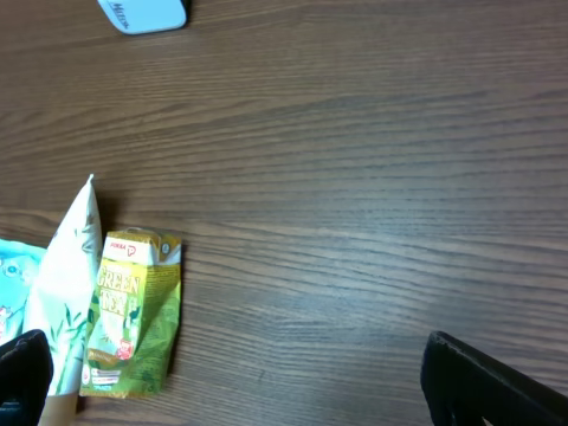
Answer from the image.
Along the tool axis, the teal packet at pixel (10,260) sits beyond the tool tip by 24 centimetres.
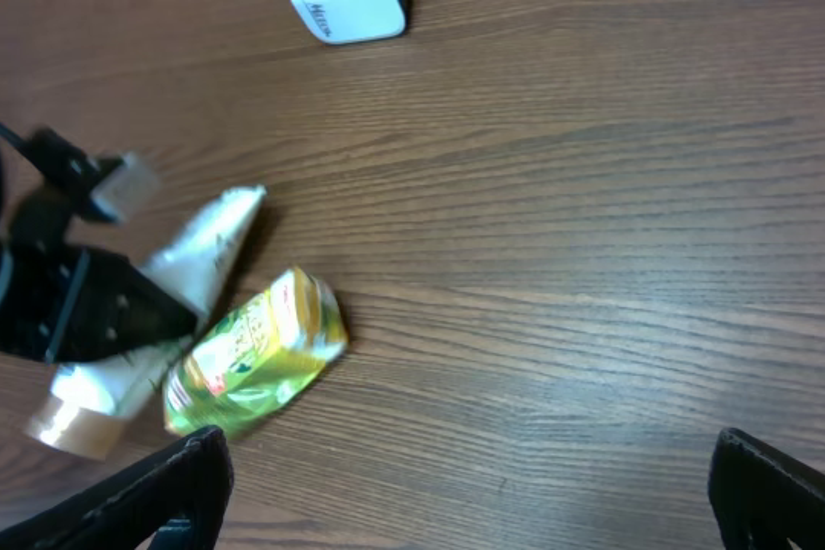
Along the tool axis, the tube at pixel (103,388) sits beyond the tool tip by 18 centimetres.
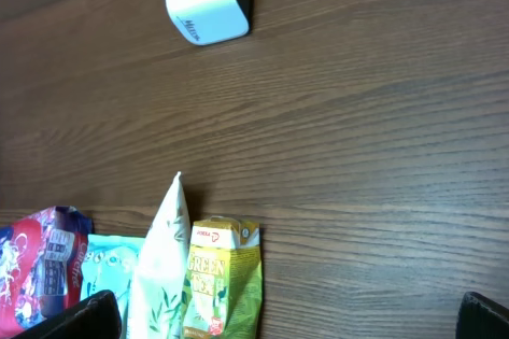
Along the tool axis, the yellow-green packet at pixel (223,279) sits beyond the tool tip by 17 centimetres.
